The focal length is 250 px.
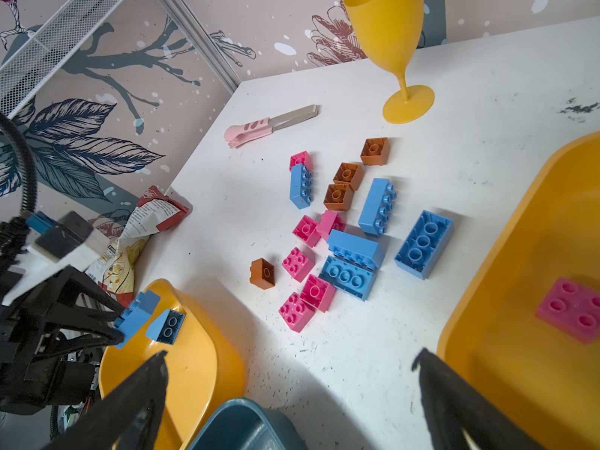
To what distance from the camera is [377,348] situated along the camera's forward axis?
0.268 meters

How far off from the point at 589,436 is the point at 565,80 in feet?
1.085

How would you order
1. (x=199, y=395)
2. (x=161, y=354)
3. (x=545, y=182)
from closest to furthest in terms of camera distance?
(x=161, y=354) < (x=545, y=182) < (x=199, y=395)

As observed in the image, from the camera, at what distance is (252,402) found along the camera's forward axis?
0.786ft

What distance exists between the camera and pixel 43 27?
1.636 ft

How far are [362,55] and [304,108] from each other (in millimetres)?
167

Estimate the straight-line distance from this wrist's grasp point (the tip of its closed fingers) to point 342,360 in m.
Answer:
0.211

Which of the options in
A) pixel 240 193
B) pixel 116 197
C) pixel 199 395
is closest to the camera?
pixel 199 395

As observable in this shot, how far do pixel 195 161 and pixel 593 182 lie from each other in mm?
744

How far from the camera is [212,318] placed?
40.4 centimetres

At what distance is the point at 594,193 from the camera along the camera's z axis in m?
0.231

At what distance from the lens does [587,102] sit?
0.274m

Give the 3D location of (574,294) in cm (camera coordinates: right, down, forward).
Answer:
(20.6, 4.9, 19.6)

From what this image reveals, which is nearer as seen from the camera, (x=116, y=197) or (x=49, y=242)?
(x=49, y=242)

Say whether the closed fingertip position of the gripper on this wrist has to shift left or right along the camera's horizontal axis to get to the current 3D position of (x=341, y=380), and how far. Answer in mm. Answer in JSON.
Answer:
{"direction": "right", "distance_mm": 47}

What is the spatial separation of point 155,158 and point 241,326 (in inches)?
23.75

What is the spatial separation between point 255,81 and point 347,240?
641 millimetres

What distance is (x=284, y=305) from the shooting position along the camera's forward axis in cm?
32.0

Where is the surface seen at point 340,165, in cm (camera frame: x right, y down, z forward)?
(6.0, -8.4, 38.0)

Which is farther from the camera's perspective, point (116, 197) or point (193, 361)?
point (116, 197)

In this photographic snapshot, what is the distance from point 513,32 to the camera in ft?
1.231

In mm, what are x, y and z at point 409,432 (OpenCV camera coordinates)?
(95, 170, 226)

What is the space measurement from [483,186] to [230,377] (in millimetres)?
353

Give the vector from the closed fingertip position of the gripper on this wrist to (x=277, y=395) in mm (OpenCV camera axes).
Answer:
(-24, 137, 203)

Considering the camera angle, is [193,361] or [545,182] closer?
[545,182]

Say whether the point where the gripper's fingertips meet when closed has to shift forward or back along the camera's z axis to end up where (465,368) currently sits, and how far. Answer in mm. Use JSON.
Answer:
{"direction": "forward", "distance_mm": 123}

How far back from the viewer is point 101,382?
370mm
